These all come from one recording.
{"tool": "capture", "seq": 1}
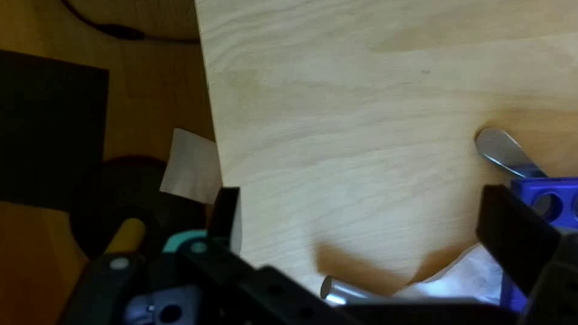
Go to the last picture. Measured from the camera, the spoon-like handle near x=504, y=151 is 0.38 m away.
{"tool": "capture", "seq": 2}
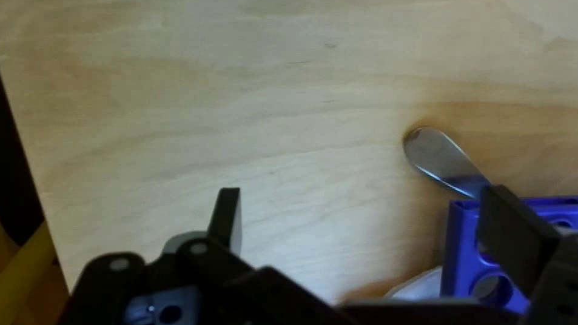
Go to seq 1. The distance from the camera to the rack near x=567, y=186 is 0.36 m.
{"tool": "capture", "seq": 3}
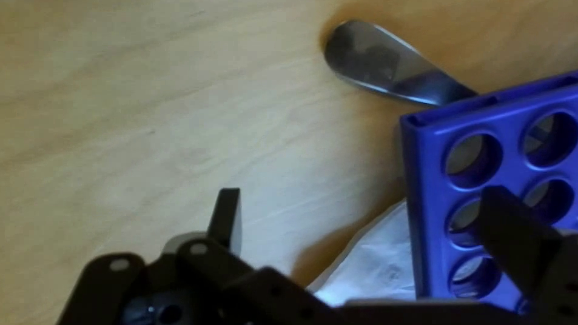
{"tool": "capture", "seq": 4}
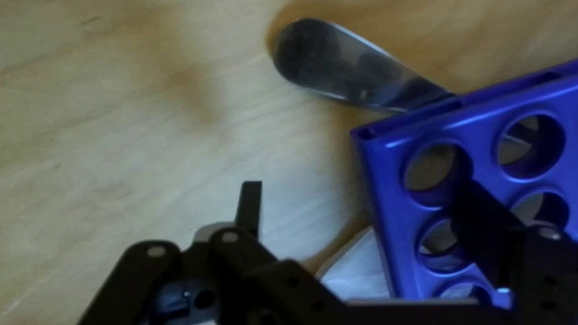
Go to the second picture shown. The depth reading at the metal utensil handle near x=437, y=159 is 0.27 m.
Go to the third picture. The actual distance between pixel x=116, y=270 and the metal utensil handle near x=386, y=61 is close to 0.14 m.
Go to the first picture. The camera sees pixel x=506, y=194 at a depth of 0.15 m.
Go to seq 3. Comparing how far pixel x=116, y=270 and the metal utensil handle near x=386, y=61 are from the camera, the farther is the metal utensil handle near x=386, y=61.
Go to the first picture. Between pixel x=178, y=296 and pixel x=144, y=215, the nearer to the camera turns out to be pixel x=178, y=296.
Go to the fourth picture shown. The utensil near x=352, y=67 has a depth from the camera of 0.16 m.
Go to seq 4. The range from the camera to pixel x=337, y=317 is 0.08 m.
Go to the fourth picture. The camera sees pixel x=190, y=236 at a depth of 0.19 m.
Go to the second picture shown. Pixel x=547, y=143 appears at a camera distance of 0.27 m.
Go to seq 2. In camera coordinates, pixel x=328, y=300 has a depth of 0.31 m.
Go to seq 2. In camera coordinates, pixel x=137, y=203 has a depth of 0.27 m.
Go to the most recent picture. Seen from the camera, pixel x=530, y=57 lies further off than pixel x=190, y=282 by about 0.07 m.
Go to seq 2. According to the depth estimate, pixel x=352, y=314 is 0.09 m from the camera.
